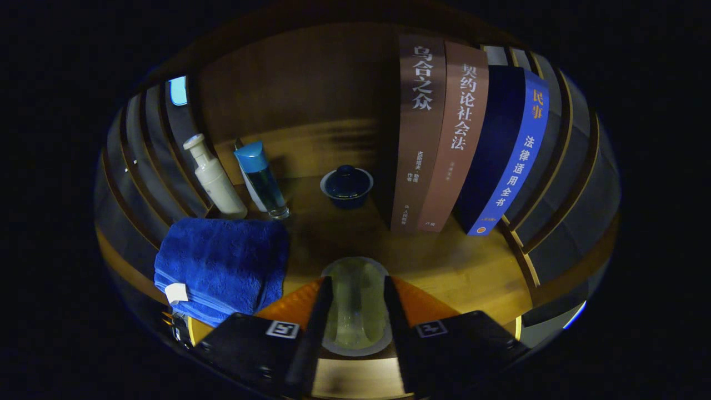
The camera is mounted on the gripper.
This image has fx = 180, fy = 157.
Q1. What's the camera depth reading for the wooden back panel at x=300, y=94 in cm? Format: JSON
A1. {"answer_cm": 22.0}

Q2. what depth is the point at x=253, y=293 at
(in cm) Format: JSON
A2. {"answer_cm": 13.0}

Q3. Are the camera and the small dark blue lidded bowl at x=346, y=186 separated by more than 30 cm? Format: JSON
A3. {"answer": false}

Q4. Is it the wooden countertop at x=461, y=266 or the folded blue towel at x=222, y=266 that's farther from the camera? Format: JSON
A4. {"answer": "wooden countertop"}

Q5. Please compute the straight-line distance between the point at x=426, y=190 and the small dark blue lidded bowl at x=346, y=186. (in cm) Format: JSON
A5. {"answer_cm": 10.8}

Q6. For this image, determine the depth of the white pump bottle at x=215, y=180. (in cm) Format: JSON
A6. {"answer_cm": 20.0}

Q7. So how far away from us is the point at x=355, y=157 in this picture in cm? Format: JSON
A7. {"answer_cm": 31.8}

